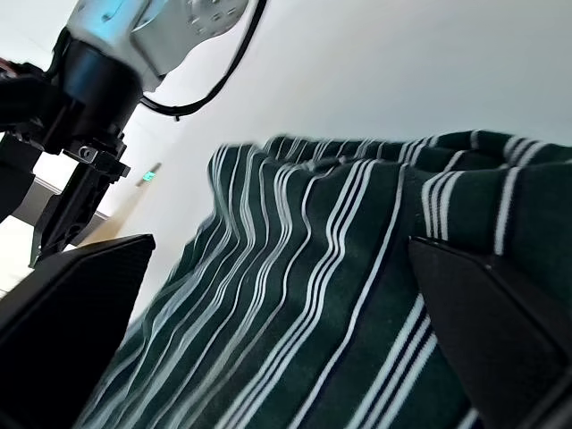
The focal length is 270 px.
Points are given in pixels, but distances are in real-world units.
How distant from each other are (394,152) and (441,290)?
0.288 feet

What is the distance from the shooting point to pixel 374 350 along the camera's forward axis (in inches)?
3.77

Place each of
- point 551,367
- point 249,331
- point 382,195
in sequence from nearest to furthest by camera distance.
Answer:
point 551,367 < point 382,195 < point 249,331

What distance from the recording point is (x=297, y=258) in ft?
0.51

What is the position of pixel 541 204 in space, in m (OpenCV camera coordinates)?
(0.062, -0.006, 0.066)

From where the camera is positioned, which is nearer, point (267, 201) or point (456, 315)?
point (456, 315)

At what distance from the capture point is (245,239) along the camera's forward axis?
0.695ft

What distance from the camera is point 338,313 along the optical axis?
123 mm

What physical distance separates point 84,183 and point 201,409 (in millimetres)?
175

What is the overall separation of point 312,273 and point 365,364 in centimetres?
5.2

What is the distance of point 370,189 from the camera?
0.404 feet

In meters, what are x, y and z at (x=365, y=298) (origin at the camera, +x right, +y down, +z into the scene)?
(0.030, 0.026, 0.102)

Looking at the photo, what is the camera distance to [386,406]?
0.10 meters

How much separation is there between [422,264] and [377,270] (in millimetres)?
22

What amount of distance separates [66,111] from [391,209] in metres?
0.22

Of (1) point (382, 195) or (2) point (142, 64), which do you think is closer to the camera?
(1) point (382, 195)

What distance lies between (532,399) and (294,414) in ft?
0.32

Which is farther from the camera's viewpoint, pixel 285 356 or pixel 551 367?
pixel 285 356

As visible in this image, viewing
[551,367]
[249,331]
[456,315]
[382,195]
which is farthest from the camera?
[249,331]

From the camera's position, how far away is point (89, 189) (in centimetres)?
20.3

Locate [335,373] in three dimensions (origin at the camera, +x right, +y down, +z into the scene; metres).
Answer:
(0.021, 0.062, 0.116)

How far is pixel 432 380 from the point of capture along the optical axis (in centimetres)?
9.2

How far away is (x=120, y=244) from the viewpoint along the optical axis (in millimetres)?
80
